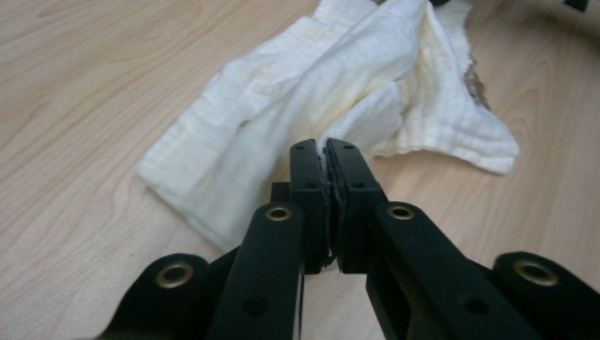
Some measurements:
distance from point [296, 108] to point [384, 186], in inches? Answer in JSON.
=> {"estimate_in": 2.7}
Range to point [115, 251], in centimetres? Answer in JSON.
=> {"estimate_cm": 14.4}
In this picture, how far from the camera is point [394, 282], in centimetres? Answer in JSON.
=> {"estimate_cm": 7.1}
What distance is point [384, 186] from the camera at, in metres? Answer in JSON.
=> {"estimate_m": 0.179}
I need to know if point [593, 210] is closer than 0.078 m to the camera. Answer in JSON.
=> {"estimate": false}
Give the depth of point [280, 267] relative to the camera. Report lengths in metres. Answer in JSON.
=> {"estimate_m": 0.060}
